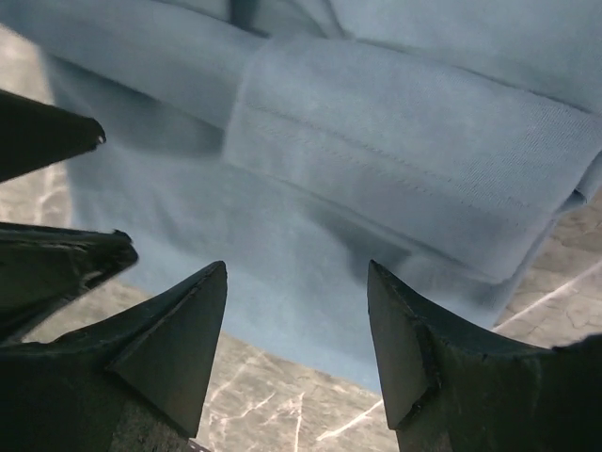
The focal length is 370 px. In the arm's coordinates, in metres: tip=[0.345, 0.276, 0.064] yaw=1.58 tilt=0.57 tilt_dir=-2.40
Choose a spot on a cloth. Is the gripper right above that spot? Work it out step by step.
Cloth: pixel (295, 141)
Going straight down, the gripper lands at: (327, 232)
Error right in the image ≈ -0.004 m
Error up in the image ≈ 0.049 m
Image right, in the arm's axes = (cos(yaw), sin(yaw)) = (cos(1.58), sin(1.58)) = (-0.009, 1.000)
Image up, in the arm's axes = (-sin(yaw), cos(yaw)) = (-1.000, -0.009)
Move = error right * image right + error up * image up = -0.004 * (-0.009, 1.000) + 0.049 * (-1.000, -0.009) = (-0.049, -0.004) m
New position = tip + move = (0.345, 0.276) + (-0.049, -0.004) = (0.296, 0.272) m
Distance to move = sqrt((-0.049)^2 + (-0.004)^2) = 0.049 m
Lined up (within 0.02 m)? 0.049 >= 0.02, so no
